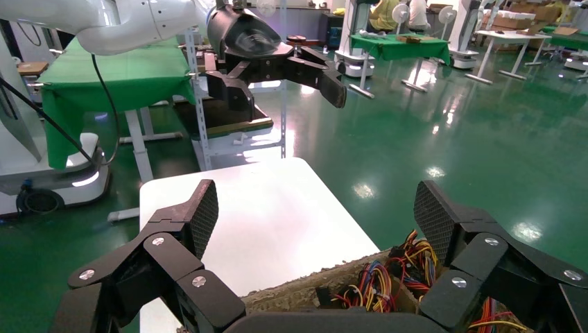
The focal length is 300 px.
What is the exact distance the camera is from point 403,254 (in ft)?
1.294

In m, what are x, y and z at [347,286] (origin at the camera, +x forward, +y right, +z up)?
(0.379, 0.064, -0.147)

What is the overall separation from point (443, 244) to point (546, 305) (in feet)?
0.117

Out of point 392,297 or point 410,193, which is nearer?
point 392,297

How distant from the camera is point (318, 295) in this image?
14.33 inches

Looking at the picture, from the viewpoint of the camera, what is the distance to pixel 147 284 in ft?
0.314

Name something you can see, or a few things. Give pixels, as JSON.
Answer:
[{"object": "wires", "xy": [388, 278]}]

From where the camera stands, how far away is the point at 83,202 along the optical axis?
1713 millimetres

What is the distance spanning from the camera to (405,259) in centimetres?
39.4

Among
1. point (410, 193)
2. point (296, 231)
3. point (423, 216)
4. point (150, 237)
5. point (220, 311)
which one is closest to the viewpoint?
point (220, 311)

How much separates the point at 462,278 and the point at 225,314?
0.062m

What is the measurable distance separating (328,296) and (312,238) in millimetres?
374

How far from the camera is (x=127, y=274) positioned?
92 millimetres

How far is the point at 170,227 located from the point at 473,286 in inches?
3.74

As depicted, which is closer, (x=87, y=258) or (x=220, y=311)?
(x=220, y=311)

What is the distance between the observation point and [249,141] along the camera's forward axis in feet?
6.333

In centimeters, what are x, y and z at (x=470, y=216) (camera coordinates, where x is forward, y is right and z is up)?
(11.1, 6.5, -1.7)

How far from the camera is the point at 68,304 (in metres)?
0.075
